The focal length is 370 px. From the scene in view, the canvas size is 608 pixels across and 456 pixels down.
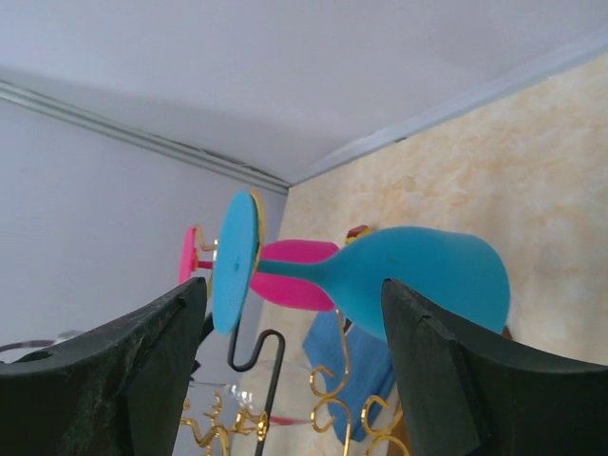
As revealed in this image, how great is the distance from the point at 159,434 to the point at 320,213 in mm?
680

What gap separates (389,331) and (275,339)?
26.34 inches

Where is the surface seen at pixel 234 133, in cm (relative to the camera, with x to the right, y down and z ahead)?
(-14.6, -20.5, 78.1)

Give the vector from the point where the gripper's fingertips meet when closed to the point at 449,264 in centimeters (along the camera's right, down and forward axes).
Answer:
(8.8, -0.1, 6.7)

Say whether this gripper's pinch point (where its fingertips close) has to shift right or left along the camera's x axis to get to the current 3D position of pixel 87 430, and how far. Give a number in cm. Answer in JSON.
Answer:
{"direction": "left", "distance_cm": 3.4}

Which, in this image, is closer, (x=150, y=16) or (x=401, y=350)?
(x=401, y=350)

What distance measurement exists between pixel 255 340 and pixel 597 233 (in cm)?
76.1

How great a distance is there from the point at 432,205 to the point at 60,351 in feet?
1.535

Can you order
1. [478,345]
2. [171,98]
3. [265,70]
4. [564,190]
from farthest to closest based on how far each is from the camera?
[171,98], [265,70], [564,190], [478,345]

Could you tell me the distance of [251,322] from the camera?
917 mm

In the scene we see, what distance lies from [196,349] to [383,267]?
114mm

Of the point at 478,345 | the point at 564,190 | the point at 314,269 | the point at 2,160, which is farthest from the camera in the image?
the point at 2,160

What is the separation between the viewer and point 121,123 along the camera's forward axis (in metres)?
0.838

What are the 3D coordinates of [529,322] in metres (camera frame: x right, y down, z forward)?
(0.205, 0.083, 0.334)

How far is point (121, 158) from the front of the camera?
2.794ft

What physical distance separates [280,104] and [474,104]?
0.306 m

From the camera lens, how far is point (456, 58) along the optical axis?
43.5 cm

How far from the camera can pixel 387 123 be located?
61.4cm

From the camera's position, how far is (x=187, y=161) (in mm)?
911

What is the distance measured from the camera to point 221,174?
3.123 feet

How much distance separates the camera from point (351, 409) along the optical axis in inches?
18.55

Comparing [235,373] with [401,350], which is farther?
[235,373]

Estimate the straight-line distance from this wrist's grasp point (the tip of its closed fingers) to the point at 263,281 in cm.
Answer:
25.7

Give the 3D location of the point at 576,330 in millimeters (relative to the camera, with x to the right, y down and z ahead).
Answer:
(221, 80, 299)

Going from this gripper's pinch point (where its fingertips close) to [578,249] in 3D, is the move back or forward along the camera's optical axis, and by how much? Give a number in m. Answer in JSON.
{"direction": "forward", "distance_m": 0.166}

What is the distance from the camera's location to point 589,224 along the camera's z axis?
31.2cm

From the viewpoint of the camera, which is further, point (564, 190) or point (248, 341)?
point (248, 341)
